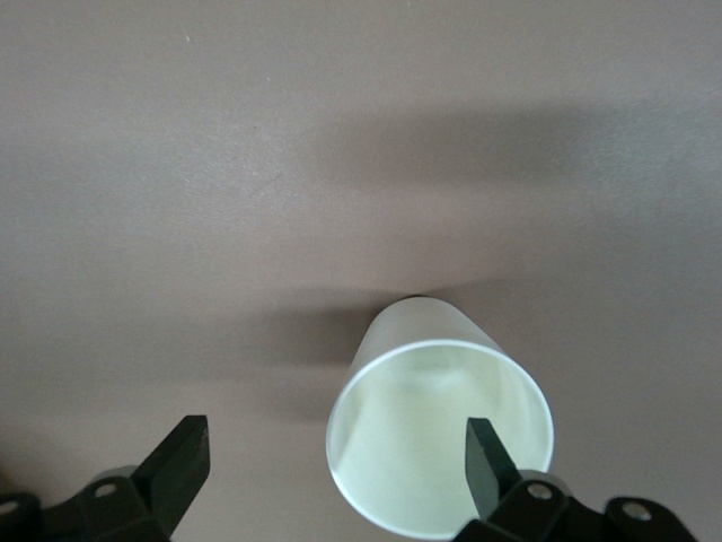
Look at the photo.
the cup seen at [434, 436]/point [302, 434] farther from lens - point [302, 434]
point [144, 122]/point [320, 409] farther from lens - point [320, 409]
point [307, 505]/point [563, 272] farther from lens - point [307, 505]
Distance (the cup seen at [434, 436], point [630, 377]) - 11.3 cm
